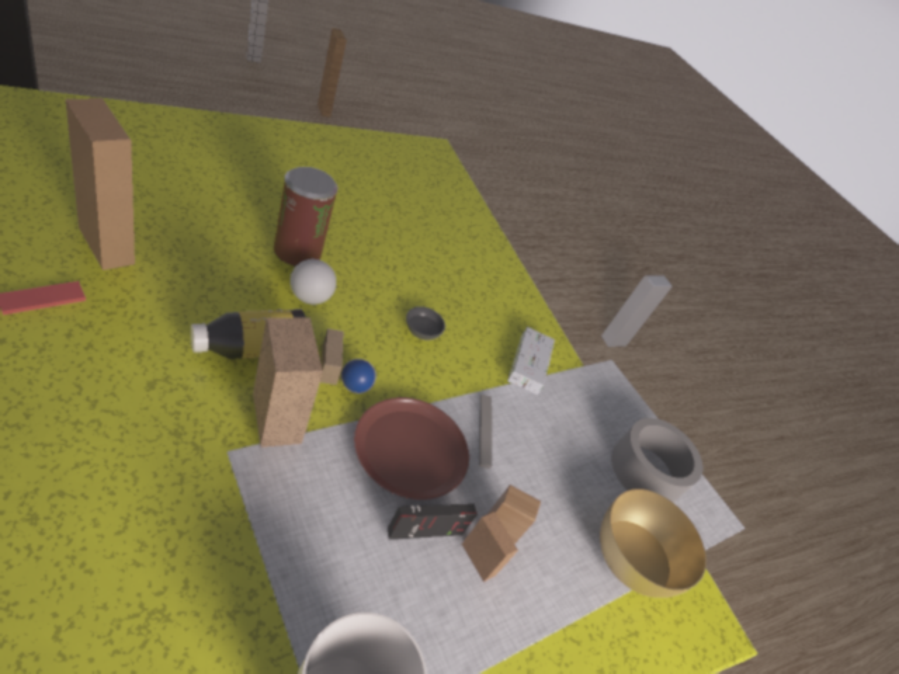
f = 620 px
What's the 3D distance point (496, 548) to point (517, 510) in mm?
43
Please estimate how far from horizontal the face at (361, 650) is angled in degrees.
89
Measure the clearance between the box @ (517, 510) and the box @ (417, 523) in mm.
20
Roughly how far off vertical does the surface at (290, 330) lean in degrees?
90
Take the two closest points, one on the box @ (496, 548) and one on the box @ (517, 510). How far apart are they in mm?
10
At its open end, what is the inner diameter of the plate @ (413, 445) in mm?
129
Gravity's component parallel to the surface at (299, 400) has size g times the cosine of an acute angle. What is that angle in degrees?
0
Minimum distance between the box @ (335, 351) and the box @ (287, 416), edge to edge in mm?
37
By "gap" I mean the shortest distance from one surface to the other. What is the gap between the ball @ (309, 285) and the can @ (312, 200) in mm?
25
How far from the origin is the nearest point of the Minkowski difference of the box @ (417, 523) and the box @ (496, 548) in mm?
8
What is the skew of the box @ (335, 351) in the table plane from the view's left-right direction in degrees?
85
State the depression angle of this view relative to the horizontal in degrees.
42
